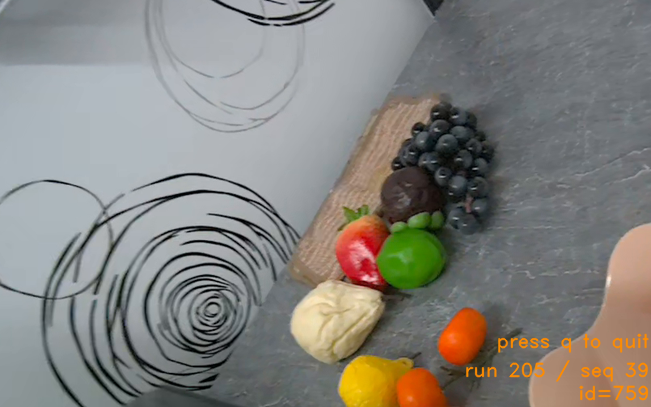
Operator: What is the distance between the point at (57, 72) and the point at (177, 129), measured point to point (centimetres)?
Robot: about 12.3 centimetres
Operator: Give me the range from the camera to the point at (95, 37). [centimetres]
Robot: about 66.1 centimetres
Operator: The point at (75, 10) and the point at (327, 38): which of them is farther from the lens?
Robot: the point at (327, 38)
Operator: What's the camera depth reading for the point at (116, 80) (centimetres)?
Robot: about 67.2 centimetres
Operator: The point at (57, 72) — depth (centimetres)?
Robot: about 64.4 centimetres
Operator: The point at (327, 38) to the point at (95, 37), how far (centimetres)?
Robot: about 27.9 centimetres
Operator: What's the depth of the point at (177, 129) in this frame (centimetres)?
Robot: about 70.5 centimetres
